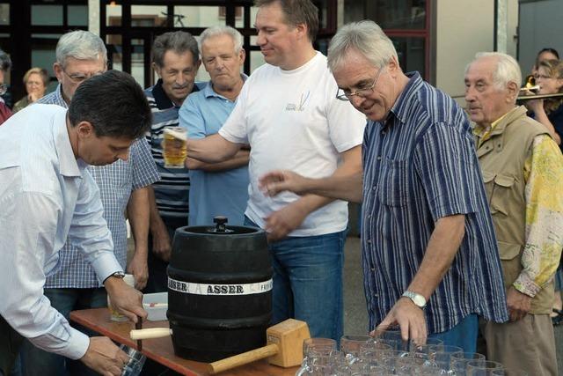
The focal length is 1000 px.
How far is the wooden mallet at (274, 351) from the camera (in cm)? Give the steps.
Endpoints: (209, 364), (303, 356)
Physical span ≈ 32.1 cm
Span in pixels = √((303 - 209)² + (364 - 356)²) = 94 px
Distance = focal length × physical span / span in pixels = 1000 × 32.1 / 94 = 341.5 cm
